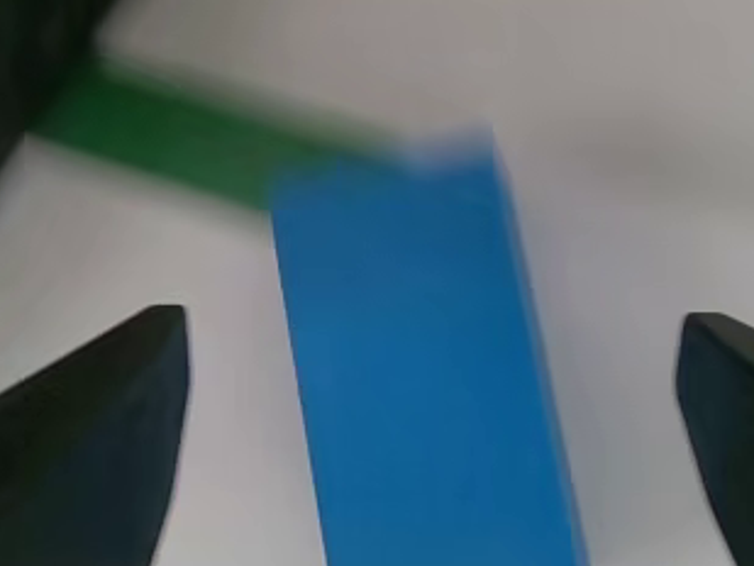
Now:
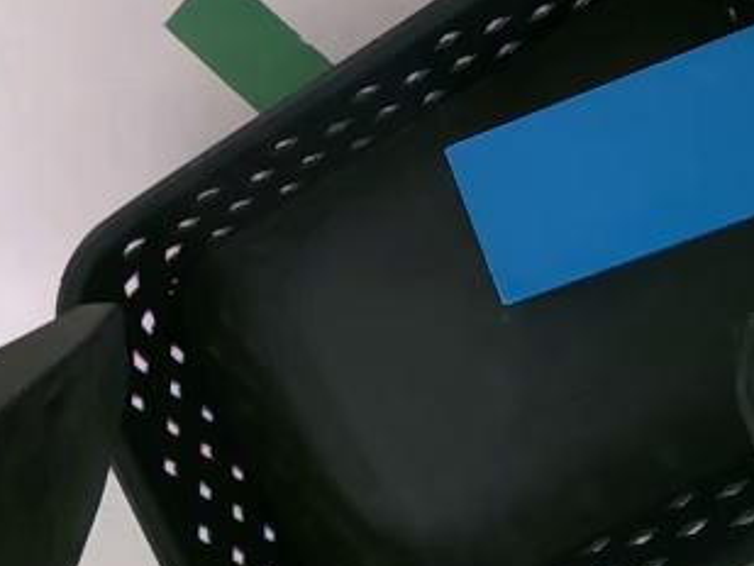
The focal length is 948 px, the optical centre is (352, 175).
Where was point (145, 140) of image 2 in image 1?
out of view
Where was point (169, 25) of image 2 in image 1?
out of view
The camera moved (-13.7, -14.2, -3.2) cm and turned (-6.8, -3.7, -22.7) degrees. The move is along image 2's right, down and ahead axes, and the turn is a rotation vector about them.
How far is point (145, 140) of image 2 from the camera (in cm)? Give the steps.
In image 1: out of view, so can't triangulate
Depth by eye ≈ 30.0 cm
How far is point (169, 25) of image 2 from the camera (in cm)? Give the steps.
In image 1: out of view, so can't triangulate
Depth by eye ≈ 30.1 cm
